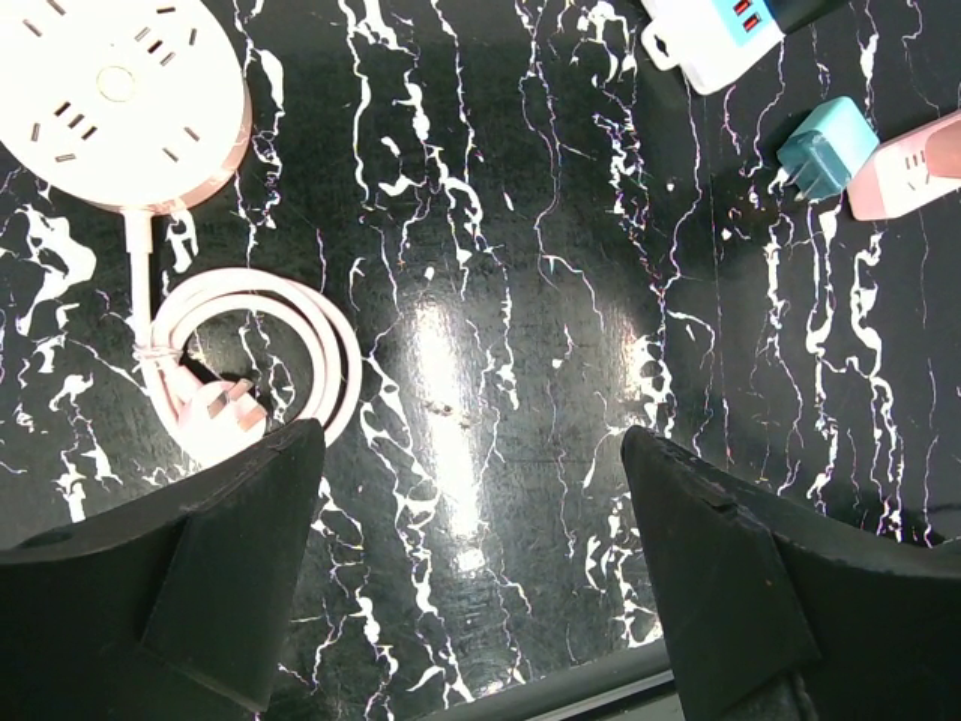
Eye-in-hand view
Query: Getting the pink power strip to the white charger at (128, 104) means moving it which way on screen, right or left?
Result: left
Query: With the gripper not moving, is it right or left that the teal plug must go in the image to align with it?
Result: left
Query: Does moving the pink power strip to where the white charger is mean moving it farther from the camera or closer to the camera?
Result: closer
